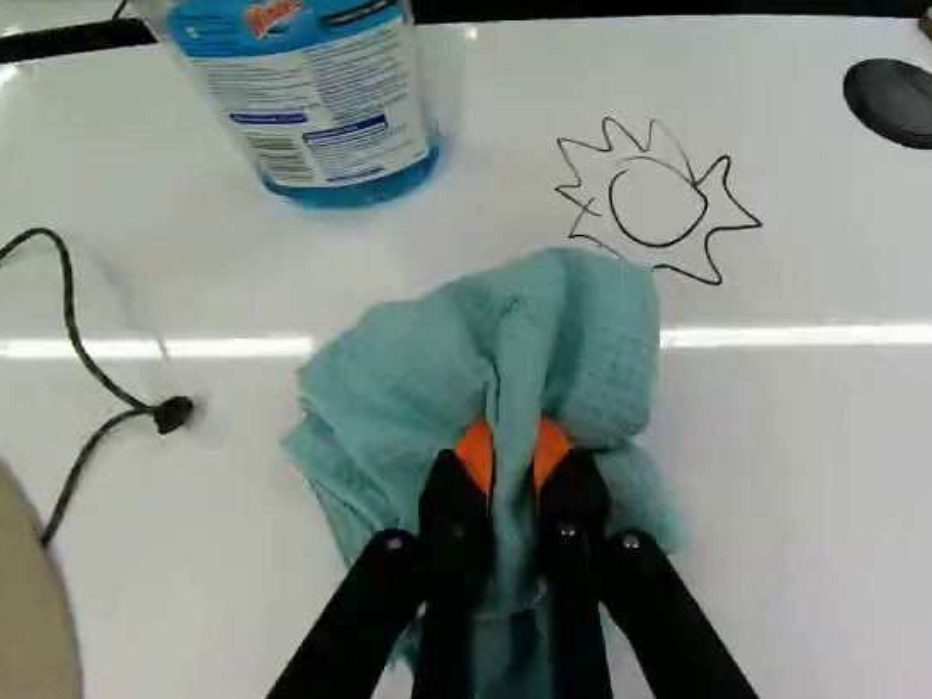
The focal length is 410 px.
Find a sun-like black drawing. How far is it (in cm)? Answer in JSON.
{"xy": [657, 213], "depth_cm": 25.7}
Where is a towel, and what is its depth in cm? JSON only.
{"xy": [551, 332], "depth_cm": 15.8}
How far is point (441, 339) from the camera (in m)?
0.162
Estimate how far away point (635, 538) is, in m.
0.123
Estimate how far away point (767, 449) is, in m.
0.210
